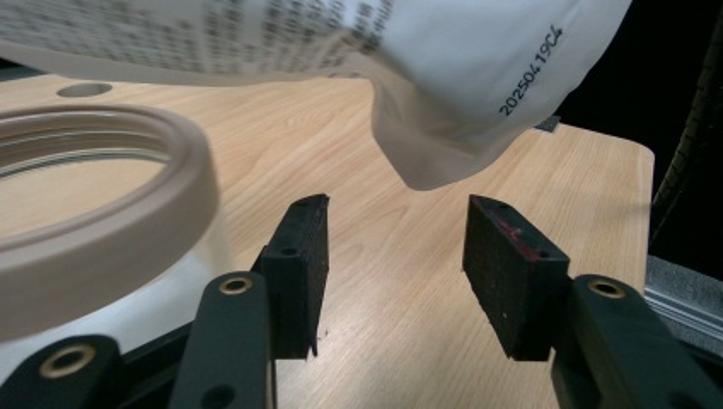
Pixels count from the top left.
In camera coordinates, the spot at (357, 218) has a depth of 22.7 cm.
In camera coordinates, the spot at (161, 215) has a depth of 7.6 cm.
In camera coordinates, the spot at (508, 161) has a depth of 30.2 cm.
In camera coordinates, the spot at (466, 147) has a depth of 9.7 cm.
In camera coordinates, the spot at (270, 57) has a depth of 7.1 cm.
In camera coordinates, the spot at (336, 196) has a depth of 24.6 cm.
